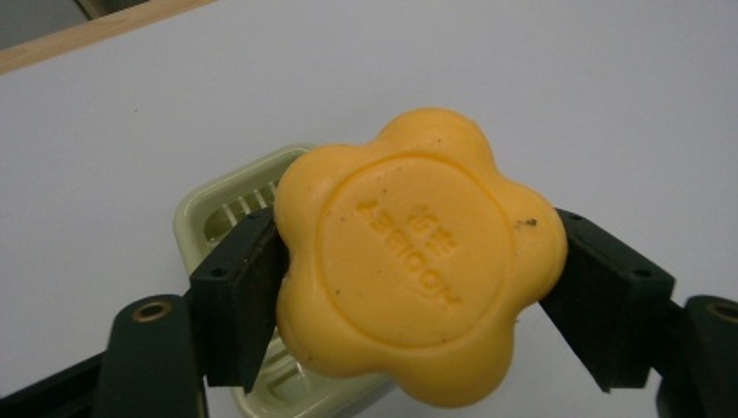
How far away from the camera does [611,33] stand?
277 mm

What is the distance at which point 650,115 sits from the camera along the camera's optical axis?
240 mm

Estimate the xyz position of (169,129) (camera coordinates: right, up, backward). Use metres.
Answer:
(-0.133, 0.053, -0.251)

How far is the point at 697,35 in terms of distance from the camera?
272 millimetres

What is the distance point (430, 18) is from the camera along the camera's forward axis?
29.3cm

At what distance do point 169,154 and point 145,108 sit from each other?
0.158 ft

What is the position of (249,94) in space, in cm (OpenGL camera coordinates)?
(-8.3, 8.0, -26.3)

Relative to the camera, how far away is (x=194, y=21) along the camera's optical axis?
303 millimetres

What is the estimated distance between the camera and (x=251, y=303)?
0.241 feet

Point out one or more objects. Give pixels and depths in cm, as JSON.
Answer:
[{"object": "pale green soap dish", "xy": [228, 206], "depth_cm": 19.7}, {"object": "flower-shaped orange soap", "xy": [420, 253], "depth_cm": 7.0}]

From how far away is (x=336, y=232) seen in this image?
71 mm

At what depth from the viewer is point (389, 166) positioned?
0.234 ft

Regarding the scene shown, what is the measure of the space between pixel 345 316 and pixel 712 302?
0.06 meters

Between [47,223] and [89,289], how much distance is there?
0.185ft

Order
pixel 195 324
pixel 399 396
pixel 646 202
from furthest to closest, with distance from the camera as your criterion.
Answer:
pixel 646 202 → pixel 399 396 → pixel 195 324

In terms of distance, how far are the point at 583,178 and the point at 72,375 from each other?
9.44 inches

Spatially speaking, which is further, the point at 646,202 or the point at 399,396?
the point at 646,202

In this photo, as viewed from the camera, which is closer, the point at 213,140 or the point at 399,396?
the point at 399,396
